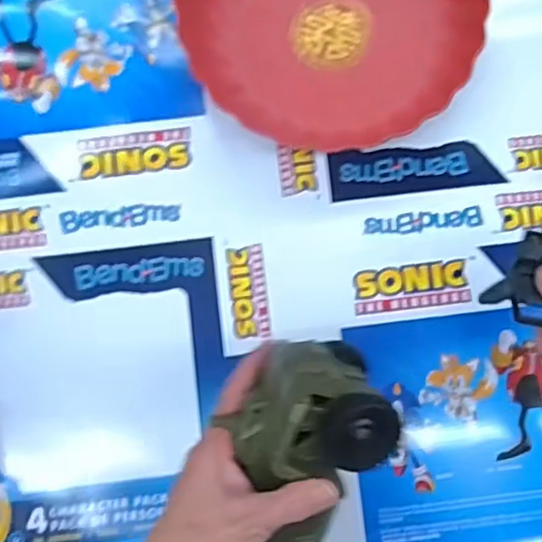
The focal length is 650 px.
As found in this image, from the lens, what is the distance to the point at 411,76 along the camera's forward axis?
0.57m

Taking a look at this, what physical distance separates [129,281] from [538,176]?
35.6 cm

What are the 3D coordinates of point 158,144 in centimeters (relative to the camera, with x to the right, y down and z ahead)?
(-9.3, -10.5, 57.9)

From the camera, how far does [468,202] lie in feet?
1.77

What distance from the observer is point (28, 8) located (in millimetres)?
615

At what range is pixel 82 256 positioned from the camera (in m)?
0.57

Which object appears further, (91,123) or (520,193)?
(91,123)

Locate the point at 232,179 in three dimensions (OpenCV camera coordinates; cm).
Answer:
(-3.0, -7.5, 56.6)

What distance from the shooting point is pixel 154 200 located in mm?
573

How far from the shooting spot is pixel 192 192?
568mm

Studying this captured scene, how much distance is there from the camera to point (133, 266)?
1.864 feet

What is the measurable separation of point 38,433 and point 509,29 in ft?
1.73

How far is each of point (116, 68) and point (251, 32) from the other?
122 mm

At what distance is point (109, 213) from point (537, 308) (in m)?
0.36

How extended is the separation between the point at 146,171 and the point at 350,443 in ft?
1.08

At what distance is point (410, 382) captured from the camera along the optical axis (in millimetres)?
520

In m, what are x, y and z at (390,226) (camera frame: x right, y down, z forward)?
(0.102, -0.036, 0.544)

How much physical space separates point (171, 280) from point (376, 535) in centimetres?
27.2

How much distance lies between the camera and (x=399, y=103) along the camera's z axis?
1.847 feet

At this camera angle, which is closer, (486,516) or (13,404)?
(486,516)
